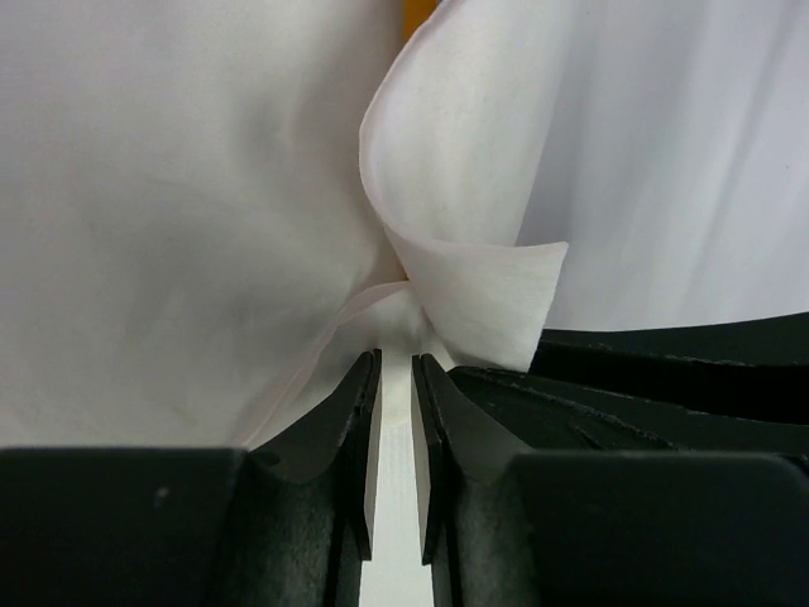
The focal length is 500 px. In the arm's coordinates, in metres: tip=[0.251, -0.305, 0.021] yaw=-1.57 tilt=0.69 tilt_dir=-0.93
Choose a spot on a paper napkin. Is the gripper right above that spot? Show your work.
Paper napkin: pixel (468, 166)
Where the gripper would land: (388, 361)
Gap right in the image ≈ 0.026 m
Gap up in the image ≈ 0.056 m
Image right, in the arm's axes = (cos(yaw), sin(yaw)) = (cos(-1.57), sin(-1.57)) = (0.001, -1.000)
Image up, in the arm's axes = (-sin(yaw), cos(yaw)) = (1.000, 0.001)
Move = gap right × image right + gap up × image up = 0.026 × (0.001, -1.000) + 0.056 × (1.000, 0.001) = (0.056, -0.026) m
New position = tip + move = (0.251, -0.305) + (0.056, -0.026) = (0.307, -0.331) m
Length of the move = √(0.056² + (-0.026)²) = 0.062 m
Lined up (within 0.02 m)? 0.062 ≥ 0.02, so no
